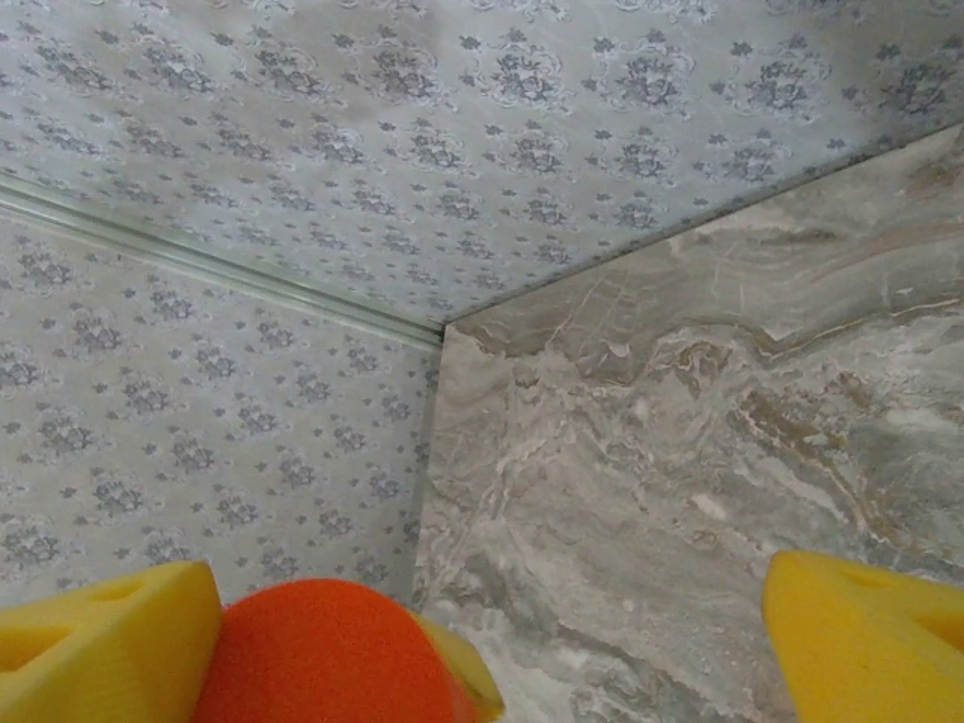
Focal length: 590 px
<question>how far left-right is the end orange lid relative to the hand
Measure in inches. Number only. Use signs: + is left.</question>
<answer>1.1</answer>
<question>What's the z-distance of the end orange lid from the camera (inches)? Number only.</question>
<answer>3.7</answer>
